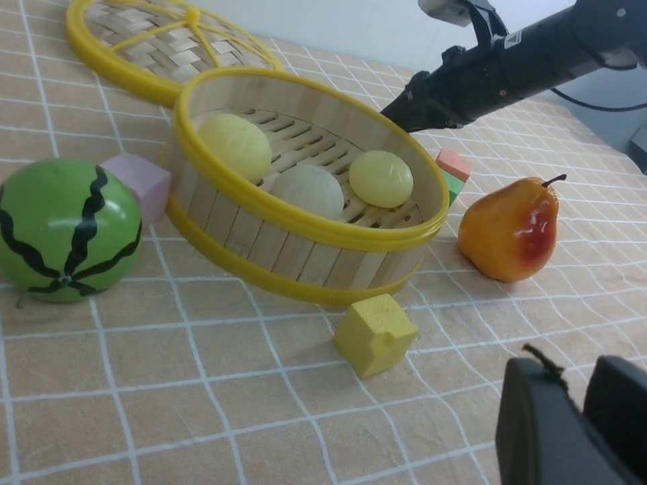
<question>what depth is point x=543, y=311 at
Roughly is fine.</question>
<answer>21 inches</answer>
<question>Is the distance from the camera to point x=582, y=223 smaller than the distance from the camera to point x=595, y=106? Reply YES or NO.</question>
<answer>YES</answer>
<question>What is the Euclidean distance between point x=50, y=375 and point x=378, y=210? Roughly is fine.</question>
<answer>11 inches</answer>
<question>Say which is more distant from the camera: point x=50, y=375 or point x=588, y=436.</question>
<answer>Point x=50, y=375</answer>
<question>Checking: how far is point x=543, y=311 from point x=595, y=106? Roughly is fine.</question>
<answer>31 inches</answer>
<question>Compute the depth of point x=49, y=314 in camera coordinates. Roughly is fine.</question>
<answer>13 inches</answer>
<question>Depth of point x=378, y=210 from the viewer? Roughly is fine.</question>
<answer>20 inches</answer>
